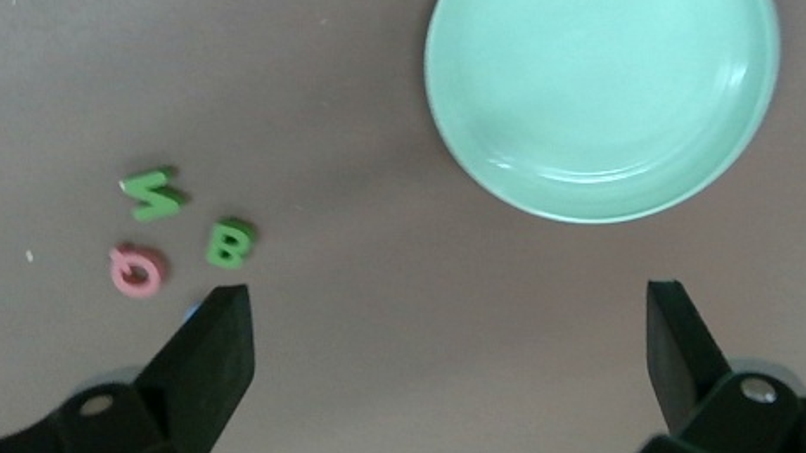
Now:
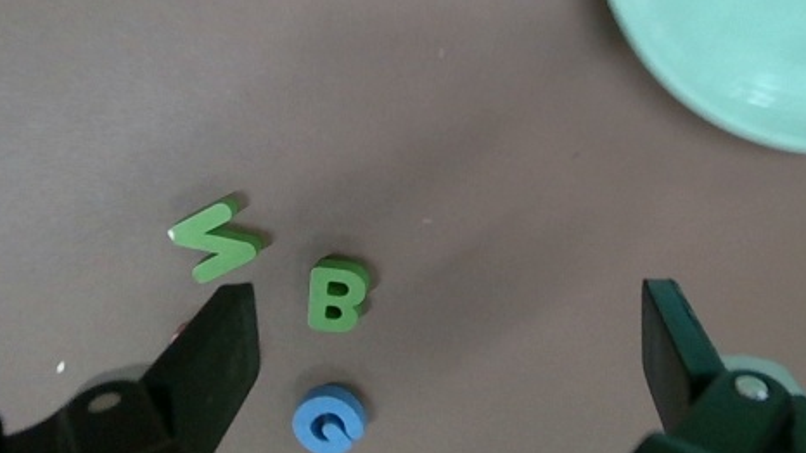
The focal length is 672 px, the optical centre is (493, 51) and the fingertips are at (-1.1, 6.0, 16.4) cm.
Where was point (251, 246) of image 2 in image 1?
[176, 203]
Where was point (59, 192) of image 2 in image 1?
[44, 144]
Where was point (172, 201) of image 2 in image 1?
[125, 162]
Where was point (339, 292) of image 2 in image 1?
[231, 243]
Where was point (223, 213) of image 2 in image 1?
[161, 179]
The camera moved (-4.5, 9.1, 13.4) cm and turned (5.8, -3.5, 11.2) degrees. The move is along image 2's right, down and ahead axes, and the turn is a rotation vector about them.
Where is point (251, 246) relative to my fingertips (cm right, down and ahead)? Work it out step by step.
Same point in image 1: (176, 203)
Lens distortion: small
Corrected for the turn = (176, 203) rotated by (-5.8, 3.5, -11.2) degrees = (257, 327)
Disparity in y = 327 − 246 = 81 px
Pixels from centre = 327 − 51 = 276 px
Depth = (focal length × move down − pixels from centre × move ahead) / disparity = (672 × 9.1 − 276 × 13.4) / 81 = (6115.2 − 3698.4) / 81 = 2416.8 / 81 = 29.8 cm
Right of the camera = (x − centre x) × depth / focal length = (251 − 493) × 29.8 / 672 = -10.7 cm
Down from the camera = (y − centre y) × depth / focal length = (246 − 51) × 29.8 / 672 = 8.6 cm
Offset = (right, down, depth) − fingertips = (-10.7, 8.6, 29.8) − (-1.1, 6.0, 16.4) = (-9.6, 2.6, 13.4) cm
Between the fingers? no
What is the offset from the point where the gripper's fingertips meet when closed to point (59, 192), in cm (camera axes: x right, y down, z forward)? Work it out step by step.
Same point in image 1: (44, 144)
Lens distortion: small
Corrected for the turn = (44, 144) rotated by (-5.8, 3.5, -11.2) degrees = (123, 291)
Disparity in y = 291 − 192 = 99 px
Pixels from centre = 291 − 51 = 240 px
Depth = (focal length × move down − pixels from centre × move ahead) / disparity = (672 × 9.1 − 240 × 13.4) / 99 = (6115.2 − 3216) / 99 = 2899.2 / 99 = 29.3 cm
Right of the camera ≈ -19.2 cm
Down from the camera ≈ 6.3 cm
Offset = (right, down, depth) − fingertips = (-19.2, 6.3, 29.3) − (-1.1, 6.0, 16.4) = (-18.1, 0.3, 12.9) cm
Between the fingers? no
